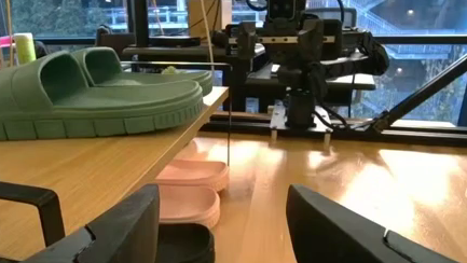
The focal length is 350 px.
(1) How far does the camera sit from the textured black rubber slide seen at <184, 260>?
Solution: ~343 mm.
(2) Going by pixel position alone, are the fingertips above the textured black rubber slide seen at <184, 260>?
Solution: Yes.
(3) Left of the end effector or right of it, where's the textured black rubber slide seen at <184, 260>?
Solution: Left.
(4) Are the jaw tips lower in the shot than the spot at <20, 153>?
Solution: Yes.
